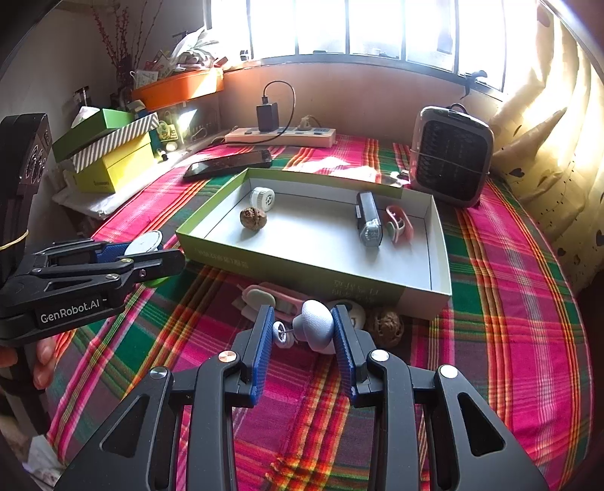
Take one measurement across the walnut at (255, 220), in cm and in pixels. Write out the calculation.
Actual size ≈ 2.9 cm
Edges: (240, 213), (265, 225)
Apparent size = sqrt((265 - 240)^2 + (225 - 213)^2) = 28 px
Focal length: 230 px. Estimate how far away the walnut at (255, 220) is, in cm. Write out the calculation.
Distance = focal length * actual size / apparent size = 230 * 2.9 / 28 = 23.8 cm
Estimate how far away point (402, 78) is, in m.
0.402
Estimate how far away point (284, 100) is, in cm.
54.7
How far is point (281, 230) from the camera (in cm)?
24.8
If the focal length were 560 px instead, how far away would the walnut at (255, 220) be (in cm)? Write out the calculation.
Distance = focal length * actual size / apparent size = 560 * 2.9 / 28 = 58.0 cm
